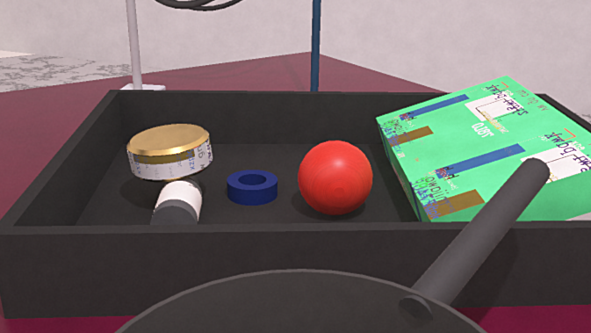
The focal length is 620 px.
[request] Along the viewing direction, how far away is the surface at x=224, y=66?
[reply] About 129.2 cm
[request] Say how far the box at x=486, y=148 is from the bottle at x=178, y=203.
[reply] About 31.5 cm
[request] What distance separates the box at x=486, y=148 from the camera?
[reply] About 63.3 cm
[request] I'd like the distance from the camera to the bottle at x=178, y=203.
[reply] About 59.2 cm
[request] distance from the surface at x=122, y=132 to the surface at x=224, y=66?
[reply] About 47.9 cm
